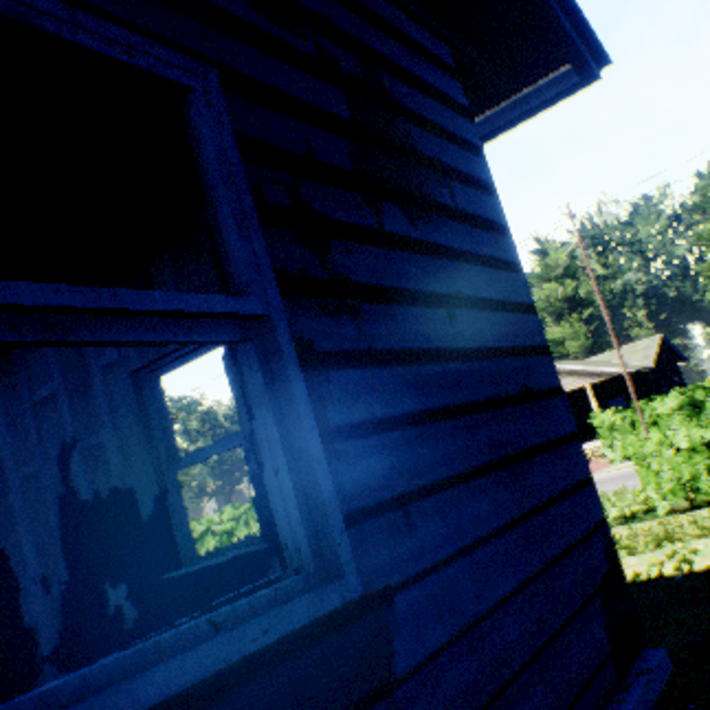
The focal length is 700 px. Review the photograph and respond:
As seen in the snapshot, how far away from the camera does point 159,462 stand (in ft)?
17.6

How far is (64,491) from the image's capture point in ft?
19.5

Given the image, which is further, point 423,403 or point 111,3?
point 423,403

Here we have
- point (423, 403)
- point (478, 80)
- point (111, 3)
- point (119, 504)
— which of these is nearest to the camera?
point (111, 3)

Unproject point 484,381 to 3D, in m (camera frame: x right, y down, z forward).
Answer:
(0.55, 0.12, 2.94)

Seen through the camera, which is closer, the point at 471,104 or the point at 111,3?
the point at 111,3

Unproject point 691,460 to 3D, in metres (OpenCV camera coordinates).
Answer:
(7.50, 2.37, 15.21)

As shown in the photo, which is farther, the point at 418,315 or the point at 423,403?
the point at 418,315

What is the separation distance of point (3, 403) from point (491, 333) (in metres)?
5.02

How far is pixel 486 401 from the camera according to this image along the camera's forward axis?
290 cm

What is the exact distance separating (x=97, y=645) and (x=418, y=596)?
458cm

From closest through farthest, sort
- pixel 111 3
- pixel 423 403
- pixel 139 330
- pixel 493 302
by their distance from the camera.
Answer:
pixel 139 330 → pixel 111 3 → pixel 423 403 → pixel 493 302

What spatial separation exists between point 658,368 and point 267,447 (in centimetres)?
5052

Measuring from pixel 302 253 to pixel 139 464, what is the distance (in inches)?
144

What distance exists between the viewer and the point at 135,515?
5.42 meters

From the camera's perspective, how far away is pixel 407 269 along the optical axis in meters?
2.73

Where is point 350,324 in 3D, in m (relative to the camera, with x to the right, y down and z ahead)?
(-0.01, -0.10, 2.30)

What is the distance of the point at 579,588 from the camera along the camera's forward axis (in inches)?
118

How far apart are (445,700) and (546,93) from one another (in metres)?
4.03

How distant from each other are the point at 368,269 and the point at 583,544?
171 cm

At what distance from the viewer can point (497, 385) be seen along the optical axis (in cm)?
303

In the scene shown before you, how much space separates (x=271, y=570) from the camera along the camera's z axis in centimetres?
462

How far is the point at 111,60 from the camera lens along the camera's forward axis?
1.86 m
